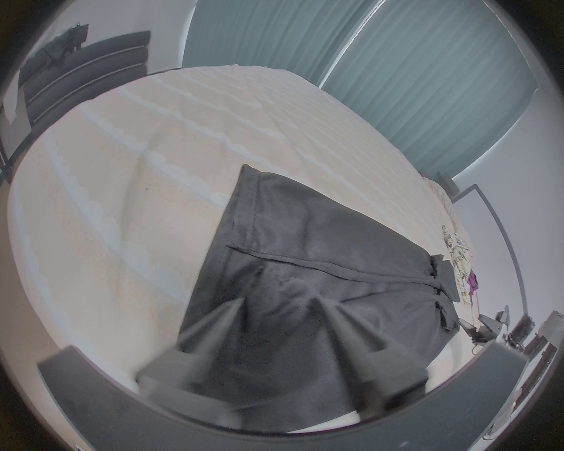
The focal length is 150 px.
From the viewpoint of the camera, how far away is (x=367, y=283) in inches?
6.01

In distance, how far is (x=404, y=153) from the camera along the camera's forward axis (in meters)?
1.27

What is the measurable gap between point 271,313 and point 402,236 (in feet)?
0.88

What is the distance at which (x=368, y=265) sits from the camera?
0.511ft

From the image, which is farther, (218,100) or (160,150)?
(218,100)

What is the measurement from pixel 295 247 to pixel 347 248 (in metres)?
0.06

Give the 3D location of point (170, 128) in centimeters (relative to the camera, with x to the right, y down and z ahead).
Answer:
(-13.8, -12.1, 14.3)

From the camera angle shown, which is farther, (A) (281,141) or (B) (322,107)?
(B) (322,107)

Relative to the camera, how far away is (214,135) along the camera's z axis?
16.7 cm

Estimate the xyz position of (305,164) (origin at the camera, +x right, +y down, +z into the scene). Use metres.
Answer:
(0.035, -0.089, 0.212)

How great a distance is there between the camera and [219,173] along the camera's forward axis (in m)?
0.14

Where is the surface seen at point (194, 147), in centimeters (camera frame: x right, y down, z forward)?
(-9.7, -8.7, 14.5)

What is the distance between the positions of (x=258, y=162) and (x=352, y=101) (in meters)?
1.56

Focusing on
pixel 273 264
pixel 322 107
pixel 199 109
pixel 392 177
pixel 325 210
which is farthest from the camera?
pixel 322 107

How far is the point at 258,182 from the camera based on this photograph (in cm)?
13.7

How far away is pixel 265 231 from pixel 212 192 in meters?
0.06

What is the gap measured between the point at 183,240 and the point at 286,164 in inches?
5.93

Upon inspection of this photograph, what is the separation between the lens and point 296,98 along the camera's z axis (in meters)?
0.40

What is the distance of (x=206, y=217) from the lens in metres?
0.12

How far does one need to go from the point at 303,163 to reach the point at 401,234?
0.788 feet

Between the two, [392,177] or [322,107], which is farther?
[322,107]

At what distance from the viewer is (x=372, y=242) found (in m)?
0.17

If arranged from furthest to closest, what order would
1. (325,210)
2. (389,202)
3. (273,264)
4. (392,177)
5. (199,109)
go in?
(392,177) → (389,202) → (199,109) → (325,210) → (273,264)
